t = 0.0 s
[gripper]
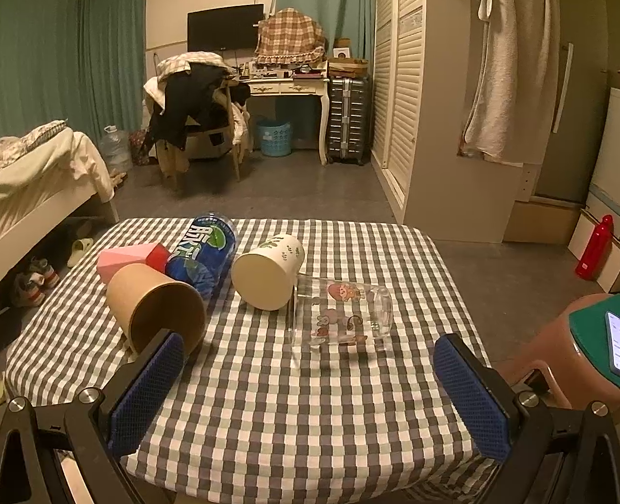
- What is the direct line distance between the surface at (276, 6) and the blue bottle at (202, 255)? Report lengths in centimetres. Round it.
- 274 centimetres
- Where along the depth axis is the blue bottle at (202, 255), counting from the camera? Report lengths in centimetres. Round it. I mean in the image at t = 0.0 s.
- 32 centimetres
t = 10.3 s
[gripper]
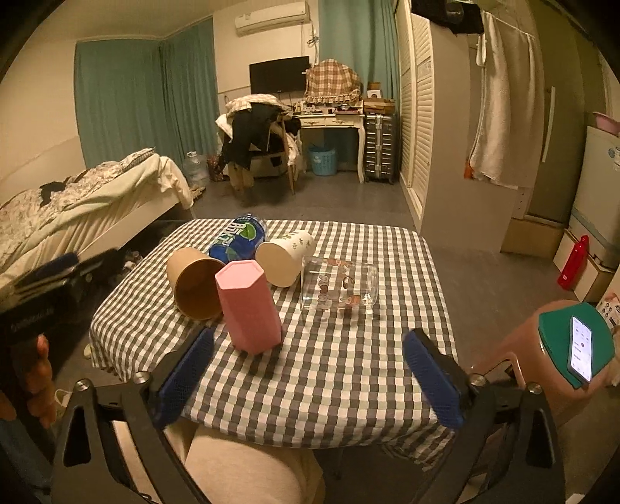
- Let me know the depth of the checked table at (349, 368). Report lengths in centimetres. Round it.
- 24 centimetres
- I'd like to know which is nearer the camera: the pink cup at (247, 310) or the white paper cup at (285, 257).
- the pink cup
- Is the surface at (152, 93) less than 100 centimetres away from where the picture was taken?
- no
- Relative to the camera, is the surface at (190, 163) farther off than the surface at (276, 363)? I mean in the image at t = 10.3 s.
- yes
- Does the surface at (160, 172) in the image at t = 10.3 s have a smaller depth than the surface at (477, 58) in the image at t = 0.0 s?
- no
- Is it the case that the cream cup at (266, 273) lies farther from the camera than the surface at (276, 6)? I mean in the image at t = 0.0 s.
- no
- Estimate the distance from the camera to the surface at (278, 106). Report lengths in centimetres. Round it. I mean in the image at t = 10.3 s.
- 158 centimetres
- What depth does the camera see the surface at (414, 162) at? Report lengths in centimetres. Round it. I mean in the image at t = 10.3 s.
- 171 centimetres
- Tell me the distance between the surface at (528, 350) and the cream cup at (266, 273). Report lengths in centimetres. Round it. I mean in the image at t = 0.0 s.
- 50 centimetres
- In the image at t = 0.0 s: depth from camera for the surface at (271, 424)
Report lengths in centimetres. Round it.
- 22 centimetres
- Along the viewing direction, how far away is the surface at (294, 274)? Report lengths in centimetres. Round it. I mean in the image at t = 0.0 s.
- 33 centimetres
